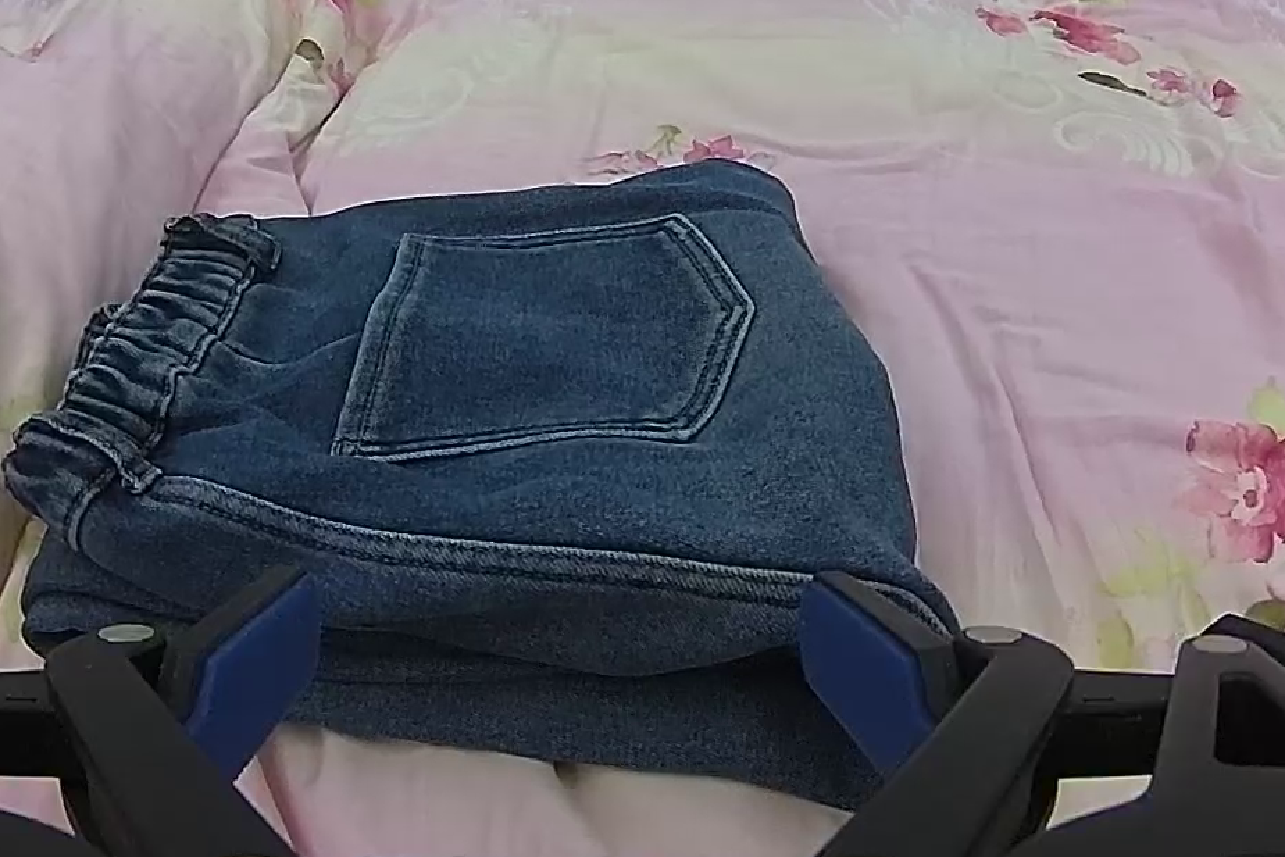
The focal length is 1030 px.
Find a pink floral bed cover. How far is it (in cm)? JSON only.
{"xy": [1196, 235], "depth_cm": 45.2}
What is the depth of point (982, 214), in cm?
48.8
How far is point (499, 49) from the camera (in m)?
0.67
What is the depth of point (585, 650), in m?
0.29
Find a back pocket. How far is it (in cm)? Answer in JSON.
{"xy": [588, 329], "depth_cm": 38.0}
